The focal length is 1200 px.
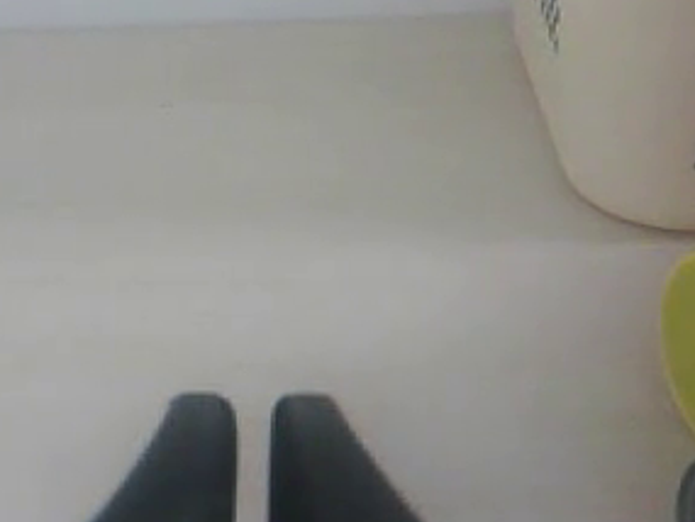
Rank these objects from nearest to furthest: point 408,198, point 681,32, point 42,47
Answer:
point 681,32
point 408,198
point 42,47

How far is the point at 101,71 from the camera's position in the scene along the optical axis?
24.39 inches

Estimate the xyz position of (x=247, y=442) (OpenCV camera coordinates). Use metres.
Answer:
(-0.009, 0.017, 0.111)

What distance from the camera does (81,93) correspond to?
0.60 meters

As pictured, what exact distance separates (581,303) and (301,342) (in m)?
0.11

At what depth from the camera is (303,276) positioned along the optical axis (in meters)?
0.47

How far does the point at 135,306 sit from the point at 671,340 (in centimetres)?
19.3

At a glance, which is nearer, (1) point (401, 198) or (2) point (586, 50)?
(2) point (586, 50)

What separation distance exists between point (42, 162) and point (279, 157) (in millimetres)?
109

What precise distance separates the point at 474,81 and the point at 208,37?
0.15m

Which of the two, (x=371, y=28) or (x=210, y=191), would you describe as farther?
(x=371, y=28)

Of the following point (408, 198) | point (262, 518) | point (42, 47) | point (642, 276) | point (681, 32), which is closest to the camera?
point (262, 518)

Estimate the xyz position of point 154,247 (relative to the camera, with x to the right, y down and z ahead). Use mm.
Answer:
(-78, -5, 485)

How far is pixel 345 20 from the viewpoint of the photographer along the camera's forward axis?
66.8 centimetres

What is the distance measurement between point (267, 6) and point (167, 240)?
0.22 m

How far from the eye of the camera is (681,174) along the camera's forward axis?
18.51 inches

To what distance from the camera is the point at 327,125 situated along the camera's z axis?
567mm

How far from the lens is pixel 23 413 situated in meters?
0.40

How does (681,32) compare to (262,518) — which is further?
(681,32)

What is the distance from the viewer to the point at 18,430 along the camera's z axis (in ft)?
1.30

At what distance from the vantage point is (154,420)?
0.40 metres

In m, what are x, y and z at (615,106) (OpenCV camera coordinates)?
(0.102, -0.060, 0.467)

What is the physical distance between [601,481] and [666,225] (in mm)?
143
